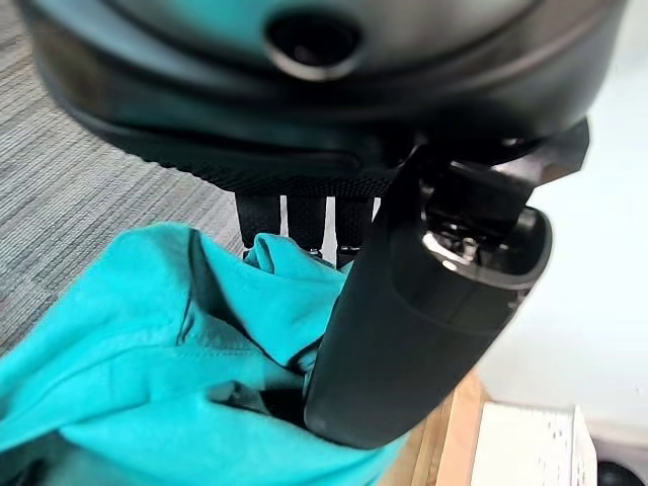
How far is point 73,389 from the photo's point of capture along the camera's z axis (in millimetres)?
117

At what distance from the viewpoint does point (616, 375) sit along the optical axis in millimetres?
498

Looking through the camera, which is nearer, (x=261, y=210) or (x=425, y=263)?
(x=425, y=263)

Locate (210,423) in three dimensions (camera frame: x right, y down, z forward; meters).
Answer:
(-0.045, 0.060, 0.108)

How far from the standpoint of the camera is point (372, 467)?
11.3 centimetres

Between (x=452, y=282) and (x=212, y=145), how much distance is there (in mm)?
59

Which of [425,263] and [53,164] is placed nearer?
[425,263]

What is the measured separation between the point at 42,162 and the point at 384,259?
0.742 metres

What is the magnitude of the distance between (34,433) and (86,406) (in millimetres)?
19

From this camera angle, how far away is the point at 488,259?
66mm

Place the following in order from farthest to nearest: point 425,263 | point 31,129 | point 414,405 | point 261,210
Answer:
point 31,129, point 261,210, point 414,405, point 425,263

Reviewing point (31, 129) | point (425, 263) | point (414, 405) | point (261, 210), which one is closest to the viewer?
point (425, 263)

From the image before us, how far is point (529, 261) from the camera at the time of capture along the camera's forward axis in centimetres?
6.6

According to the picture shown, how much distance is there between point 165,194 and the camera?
65.0 cm

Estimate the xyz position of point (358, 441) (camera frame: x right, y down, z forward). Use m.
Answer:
(0.007, 0.067, 0.110)

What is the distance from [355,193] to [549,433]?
544 mm

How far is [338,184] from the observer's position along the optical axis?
4.11 inches

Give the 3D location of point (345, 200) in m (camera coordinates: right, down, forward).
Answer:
(0.003, -0.022, 0.128)

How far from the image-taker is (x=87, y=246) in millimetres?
571

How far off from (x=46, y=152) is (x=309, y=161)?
2.395ft

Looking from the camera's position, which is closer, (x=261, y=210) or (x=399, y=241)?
(x=399, y=241)

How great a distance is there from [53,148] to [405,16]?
759 mm

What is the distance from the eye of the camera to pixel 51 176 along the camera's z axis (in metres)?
0.553
